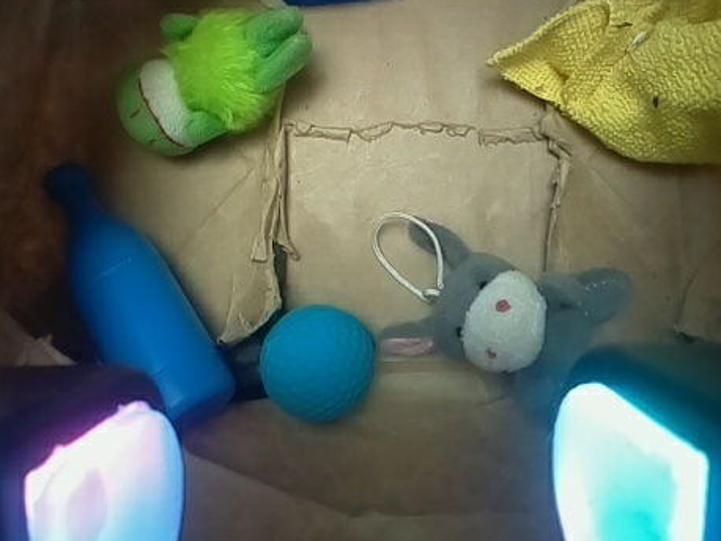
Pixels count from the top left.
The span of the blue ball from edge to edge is 39 millimeters.
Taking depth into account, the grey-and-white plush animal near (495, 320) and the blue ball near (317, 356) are 59 millimeters apart.
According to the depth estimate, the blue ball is 172 millimeters from the camera.
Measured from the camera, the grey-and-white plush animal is 159 millimeters away.
